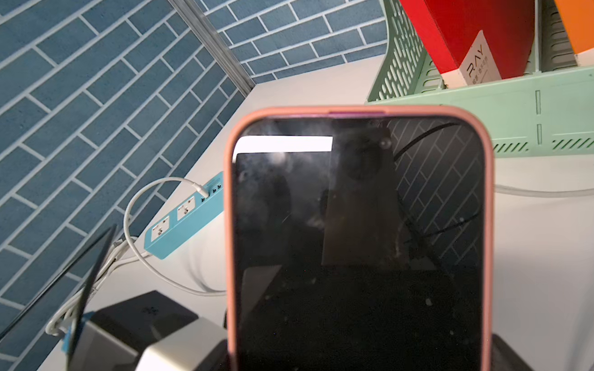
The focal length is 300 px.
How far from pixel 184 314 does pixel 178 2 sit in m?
0.755

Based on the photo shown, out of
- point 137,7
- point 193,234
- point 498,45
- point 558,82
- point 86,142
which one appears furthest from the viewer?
point 137,7

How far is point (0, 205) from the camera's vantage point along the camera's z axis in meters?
0.559

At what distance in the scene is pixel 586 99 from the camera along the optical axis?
0.204 m

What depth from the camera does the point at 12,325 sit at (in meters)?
0.574

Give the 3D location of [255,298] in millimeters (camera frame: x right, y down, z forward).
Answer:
(-10, 28, 86)

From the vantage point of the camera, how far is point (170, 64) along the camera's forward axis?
72.6 centimetres

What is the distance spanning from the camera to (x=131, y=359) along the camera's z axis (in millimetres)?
108

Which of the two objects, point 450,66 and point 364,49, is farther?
point 364,49

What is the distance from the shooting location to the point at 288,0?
1.967 feet

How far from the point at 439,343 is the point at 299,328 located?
3.8 centimetres

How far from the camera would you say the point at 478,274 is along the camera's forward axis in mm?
74

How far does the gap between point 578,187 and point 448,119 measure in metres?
0.260

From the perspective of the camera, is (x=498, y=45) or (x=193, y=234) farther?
(x=193, y=234)

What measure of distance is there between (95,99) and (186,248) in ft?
1.094

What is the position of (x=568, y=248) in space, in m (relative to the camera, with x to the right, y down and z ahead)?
(0.214, 0.047, 0.208)

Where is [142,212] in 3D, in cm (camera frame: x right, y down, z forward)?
(-30.8, 5.2, 69.8)

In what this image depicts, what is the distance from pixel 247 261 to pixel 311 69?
26.80 inches

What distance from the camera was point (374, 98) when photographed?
33.4 centimetres

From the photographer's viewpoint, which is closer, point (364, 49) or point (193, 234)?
point (193, 234)

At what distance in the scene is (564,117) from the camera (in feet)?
0.730

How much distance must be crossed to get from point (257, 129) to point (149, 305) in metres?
0.085

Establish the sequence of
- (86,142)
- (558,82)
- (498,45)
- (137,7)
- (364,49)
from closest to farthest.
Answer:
(558,82)
(498,45)
(364,49)
(86,142)
(137,7)
